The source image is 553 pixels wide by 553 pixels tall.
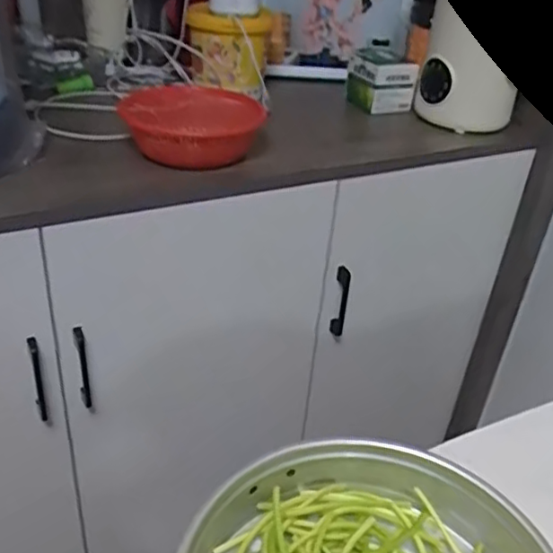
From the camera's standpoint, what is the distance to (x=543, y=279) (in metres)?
1.132

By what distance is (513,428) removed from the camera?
0.622 meters

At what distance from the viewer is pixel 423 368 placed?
3.769 feet

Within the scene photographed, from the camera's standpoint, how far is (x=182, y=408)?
908 millimetres

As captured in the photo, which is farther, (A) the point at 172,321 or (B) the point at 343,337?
(B) the point at 343,337

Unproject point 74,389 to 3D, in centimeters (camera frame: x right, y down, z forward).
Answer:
(-25.5, 14.2, 78.5)

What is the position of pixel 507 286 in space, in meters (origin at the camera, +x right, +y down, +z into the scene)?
(0.421, 0.019, 1.138)

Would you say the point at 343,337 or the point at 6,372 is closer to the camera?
the point at 6,372

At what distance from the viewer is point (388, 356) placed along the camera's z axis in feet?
3.563

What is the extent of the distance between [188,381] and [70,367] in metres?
0.177

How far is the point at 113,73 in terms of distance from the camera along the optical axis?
1057 millimetres

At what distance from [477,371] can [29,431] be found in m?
0.830

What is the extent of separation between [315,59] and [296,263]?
1.556 ft

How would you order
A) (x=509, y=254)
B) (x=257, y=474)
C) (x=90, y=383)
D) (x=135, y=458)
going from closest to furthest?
(x=257, y=474) < (x=90, y=383) < (x=135, y=458) < (x=509, y=254)

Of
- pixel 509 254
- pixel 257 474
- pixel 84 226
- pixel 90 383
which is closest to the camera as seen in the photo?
pixel 257 474

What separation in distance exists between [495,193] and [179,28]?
0.601m

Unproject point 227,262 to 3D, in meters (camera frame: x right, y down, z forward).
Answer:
(-0.062, -0.017, 0.785)

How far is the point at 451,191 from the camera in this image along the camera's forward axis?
3.131ft

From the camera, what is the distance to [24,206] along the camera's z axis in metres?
0.650

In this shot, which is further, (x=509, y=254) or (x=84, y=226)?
(x=509, y=254)

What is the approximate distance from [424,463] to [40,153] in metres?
0.571

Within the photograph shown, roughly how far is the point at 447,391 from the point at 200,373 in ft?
1.838

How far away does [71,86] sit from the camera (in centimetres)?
96.9
